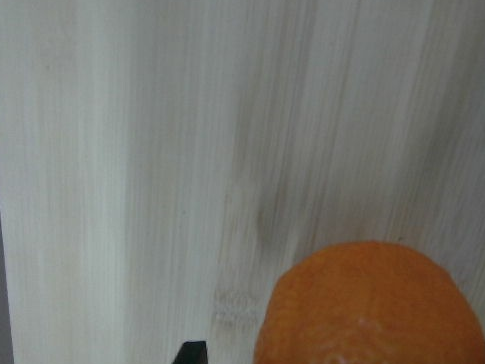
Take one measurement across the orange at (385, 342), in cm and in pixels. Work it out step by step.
True size ≈ 6.6 cm
Edge pixels: (256, 342), (484, 342)
Apparent size = 484 - 256 = 228 px
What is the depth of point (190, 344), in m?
0.146
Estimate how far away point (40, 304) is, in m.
0.205
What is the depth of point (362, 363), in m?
0.118
